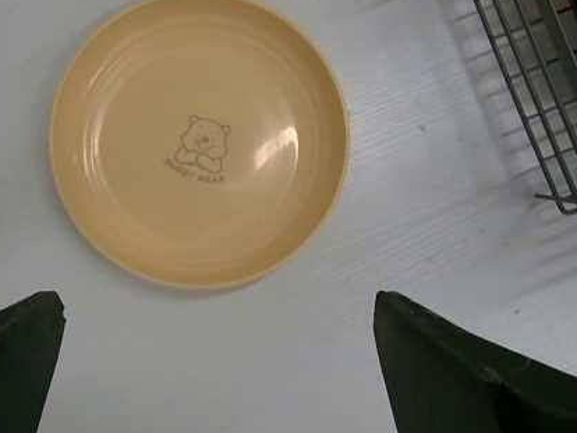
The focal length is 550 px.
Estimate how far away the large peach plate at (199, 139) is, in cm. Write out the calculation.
True size ≈ 19.9 cm
Opposite edges: (94, 245), (304, 35)
Apparent size = √((304 − 94)² + (245 − 35)²) = 297 px
Distance from the camera = focal length × true size ÷ apparent size = 550 × 19.9 ÷ 297 = 36.9 cm
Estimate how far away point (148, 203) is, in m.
0.379
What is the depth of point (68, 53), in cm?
38.6
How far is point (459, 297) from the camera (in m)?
0.386
